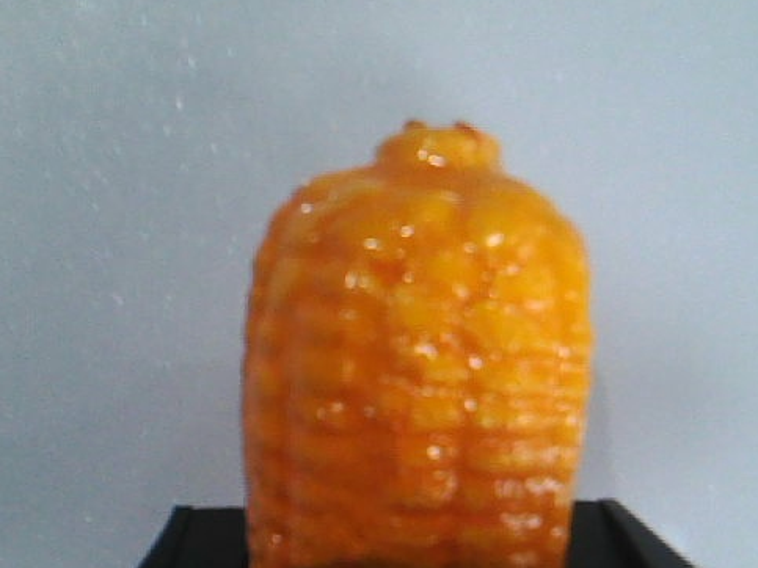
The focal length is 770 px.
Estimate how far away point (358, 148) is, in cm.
12.1
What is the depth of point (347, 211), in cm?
8.3
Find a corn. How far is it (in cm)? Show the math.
Pixel: (418, 331)
Edges: (245, 435), (581, 435)
Size in the image = 581 − 245 = 336 px
True size ≈ 3.8 cm
Distance = focal length × true size ÷ size in the image = 770 × 3.8 ÷ 336 = 8.7 cm
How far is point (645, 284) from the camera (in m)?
0.127
